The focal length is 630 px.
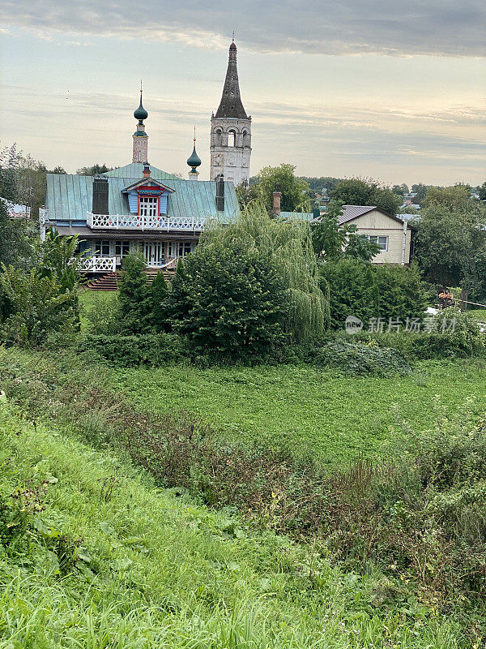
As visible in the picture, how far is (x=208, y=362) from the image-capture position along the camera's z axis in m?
16.8

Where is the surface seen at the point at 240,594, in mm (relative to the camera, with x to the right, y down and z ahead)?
(-16, 2184, 5125)

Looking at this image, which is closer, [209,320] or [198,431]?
[198,431]

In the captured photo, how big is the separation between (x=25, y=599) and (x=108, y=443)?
5449 mm

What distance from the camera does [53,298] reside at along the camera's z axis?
1541 centimetres

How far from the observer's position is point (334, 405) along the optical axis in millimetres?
13734

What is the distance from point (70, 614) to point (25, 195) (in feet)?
73.1

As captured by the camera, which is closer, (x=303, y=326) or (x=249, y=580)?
(x=249, y=580)

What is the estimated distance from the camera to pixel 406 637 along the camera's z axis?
5.08m

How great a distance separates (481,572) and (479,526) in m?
0.67

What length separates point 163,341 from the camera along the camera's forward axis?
16.9m

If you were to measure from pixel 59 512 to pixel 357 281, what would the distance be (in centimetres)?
1675

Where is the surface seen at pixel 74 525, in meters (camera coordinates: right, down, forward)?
(-1.41, 1.67, 5.26)

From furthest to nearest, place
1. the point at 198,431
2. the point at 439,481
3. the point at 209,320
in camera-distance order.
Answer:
1. the point at 209,320
2. the point at 198,431
3. the point at 439,481

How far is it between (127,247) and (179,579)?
3144 centimetres

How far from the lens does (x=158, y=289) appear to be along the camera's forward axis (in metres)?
18.2

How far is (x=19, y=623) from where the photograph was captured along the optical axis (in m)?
3.48

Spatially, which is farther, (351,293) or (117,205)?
(117,205)

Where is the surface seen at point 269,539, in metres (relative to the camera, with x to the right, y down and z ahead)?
(0.28, 2.27, 6.66)

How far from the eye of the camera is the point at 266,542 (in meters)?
6.62

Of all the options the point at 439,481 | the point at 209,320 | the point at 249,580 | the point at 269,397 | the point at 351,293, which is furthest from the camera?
the point at 351,293

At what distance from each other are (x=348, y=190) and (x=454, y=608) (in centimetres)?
5263

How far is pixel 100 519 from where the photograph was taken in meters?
5.79
